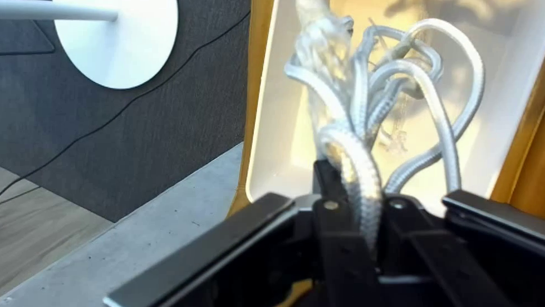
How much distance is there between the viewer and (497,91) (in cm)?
55.9

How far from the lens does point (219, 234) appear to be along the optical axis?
113mm

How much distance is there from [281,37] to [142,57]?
121.3 cm

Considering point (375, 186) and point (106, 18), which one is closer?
point (375, 186)

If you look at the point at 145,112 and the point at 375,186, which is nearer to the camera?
the point at 375,186

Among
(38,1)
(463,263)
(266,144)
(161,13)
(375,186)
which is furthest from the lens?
(161,13)

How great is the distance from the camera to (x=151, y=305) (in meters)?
0.085

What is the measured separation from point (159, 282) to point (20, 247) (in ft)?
5.784

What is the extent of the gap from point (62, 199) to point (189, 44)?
979 mm

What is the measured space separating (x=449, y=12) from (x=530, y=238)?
1.733 feet

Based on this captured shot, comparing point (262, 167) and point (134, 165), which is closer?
point (262, 167)

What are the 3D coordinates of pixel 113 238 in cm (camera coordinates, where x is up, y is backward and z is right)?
(-17.5, -84.8, -32.8)

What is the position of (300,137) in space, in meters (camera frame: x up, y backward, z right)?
(0.027, -0.689, 0.047)

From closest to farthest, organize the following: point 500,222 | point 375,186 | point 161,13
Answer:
1. point 500,222
2. point 375,186
3. point 161,13

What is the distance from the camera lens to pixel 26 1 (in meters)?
1.187

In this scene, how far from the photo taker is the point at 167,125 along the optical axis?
1.650 m

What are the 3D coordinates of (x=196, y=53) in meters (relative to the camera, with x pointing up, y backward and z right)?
(0.377, -1.525, -0.286)

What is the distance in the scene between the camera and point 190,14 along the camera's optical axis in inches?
58.66

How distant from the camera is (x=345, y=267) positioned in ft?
0.302

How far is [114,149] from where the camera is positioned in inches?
69.48

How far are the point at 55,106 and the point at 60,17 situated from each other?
0.611 metres

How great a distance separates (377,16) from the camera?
0.597 meters

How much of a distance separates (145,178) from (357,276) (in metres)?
1.763
